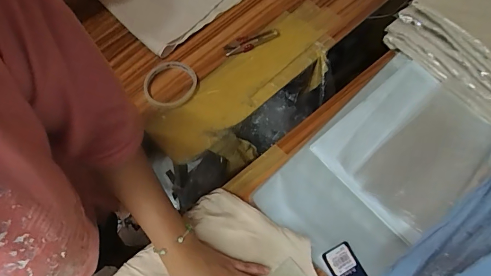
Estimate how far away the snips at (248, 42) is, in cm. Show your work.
Endpoints: (224, 51), (279, 33)
Real span ≈ 10.3 cm
Span in pixels = √((279 - 224)² + (51 - 33)²) = 58 px
Focal length ≈ 360 px
Distance = focal length × real span / span in pixels = 360 × 10.3 / 58 = 63.9 cm
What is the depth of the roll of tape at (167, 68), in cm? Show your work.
Endpoints: (142, 84), (198, 84)
Real span ≈ 9.2 cm
Span in pixels = 198 - 142 = 56 px
Distance = focal length × real span / span in pixels = 360 × 9.2 / 56 = 59.1 cm
